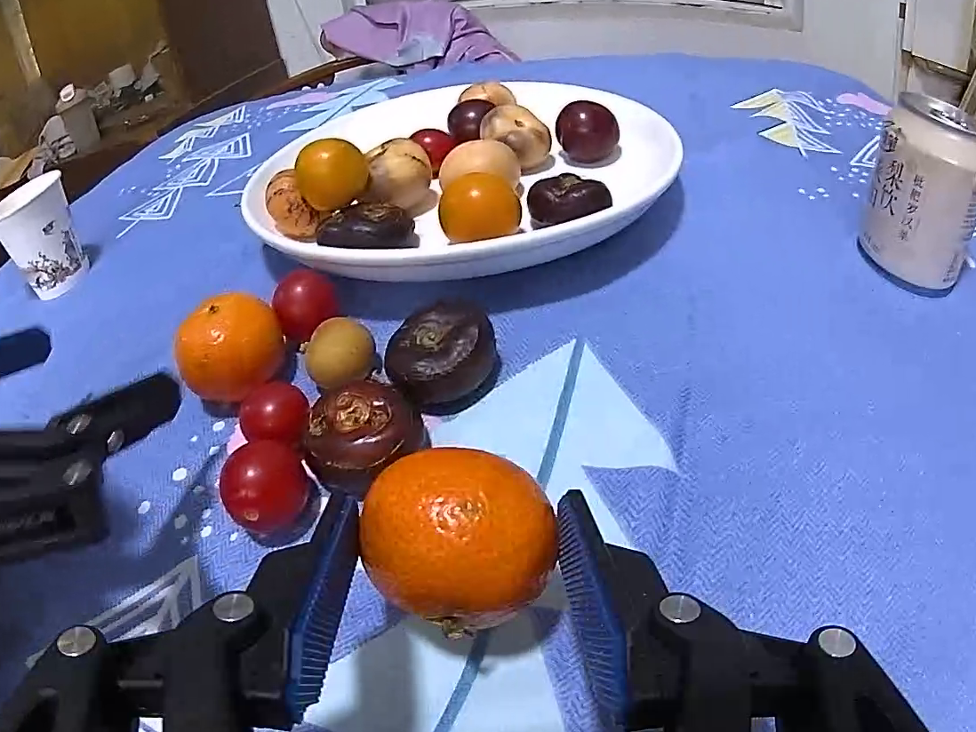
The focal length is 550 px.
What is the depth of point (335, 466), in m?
0.168
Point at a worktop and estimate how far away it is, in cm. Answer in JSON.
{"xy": [767, 382], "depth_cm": 18.6}
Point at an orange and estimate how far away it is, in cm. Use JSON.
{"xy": [456, 537], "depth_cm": 10.3}
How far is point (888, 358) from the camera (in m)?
0.181
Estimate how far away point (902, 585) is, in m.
0.117
